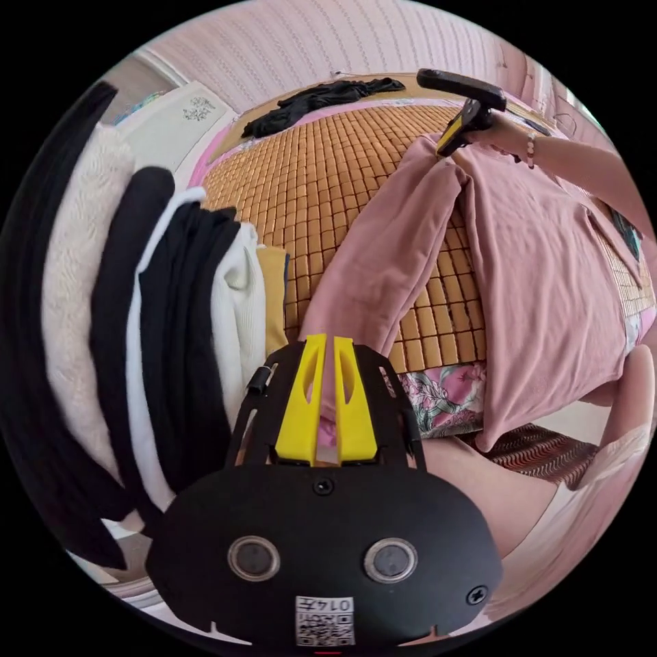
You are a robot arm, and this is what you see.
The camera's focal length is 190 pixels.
### At what distance from the camera does the surface at <400, 275> appear? Use centimetres. Number only.
22.1

### please estimate depth for the surface at <262, 256>
Use centimetres. Number only.
20.5

### The surface at <361, 426> or the surface at <233, 177>, farther from camera?
surface at <233, 177>

### Tell me if the surface at <276, 425> is farther away than the surface at <243, 216>.
No

### What's the depth of the surface at <388, 447> in this frame? Use centimetres. Number only.
6.1

